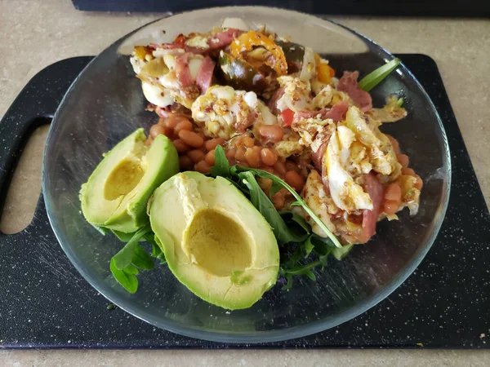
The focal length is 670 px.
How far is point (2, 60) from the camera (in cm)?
64.7
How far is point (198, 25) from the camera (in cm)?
55.6
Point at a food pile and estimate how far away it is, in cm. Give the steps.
Location: (247, 165)
Edges: (83, 207), (404, 114)
Apparent size = sqrt((404 - 83)^2 + (207 - 114)^2) = 334 px
Physical size: about 22.1 cm
Distance from the camera = focal length * physical size / apparent size = 670 * 22.1 / 334 = 44.3 cm
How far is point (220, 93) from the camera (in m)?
0.47
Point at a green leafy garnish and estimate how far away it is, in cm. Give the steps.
Location: (282, 221)
Edges: (218, 146), (322, 267)
Apparent size = sqrt((322 - 218)^2 + (267 - 146)^2) = 160 px
Physical size: about 10.5 cm
Distance from the camera = focal length * physical size / apparent size = 670 * 10.5 / 160 = 44.0 cm
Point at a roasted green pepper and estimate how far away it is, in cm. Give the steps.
Location: (241, 73)
Edges: (218, 59), (264, 88)
Apparent size = sqrt((264 - 218)^2 + (88 - 59)^2) = 54 px
Physical size: about 4.0 cm
Distance from the camera = focal length * physical size / apparent size = 670 * 4.0 / 54 = 49.6 cm
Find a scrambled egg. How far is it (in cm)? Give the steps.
Location: (357, 161)
Edges: (349, 212), (362, 113)
Apparent size = sqrt((362 - 349)^2 + (212 - 113)^2) = 100 px
Physical size: about 6.4 cm
Distance from the camera = focal length * physical size / apparent size = 670 * 6.4 / 100 = 42.9 cm
